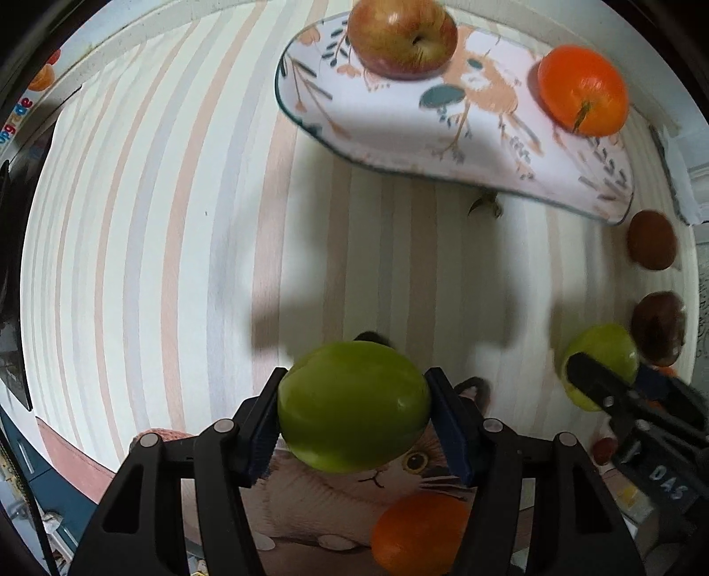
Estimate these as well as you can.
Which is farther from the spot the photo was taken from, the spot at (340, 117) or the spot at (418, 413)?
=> The farther one is the spot at (340, 117).
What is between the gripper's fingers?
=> a round green fruit
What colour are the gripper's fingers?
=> The gripper's fingers are black.
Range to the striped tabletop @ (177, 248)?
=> Close to 5.1 in.
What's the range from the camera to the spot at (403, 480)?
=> 5.3 in or so.
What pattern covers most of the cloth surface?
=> stripes
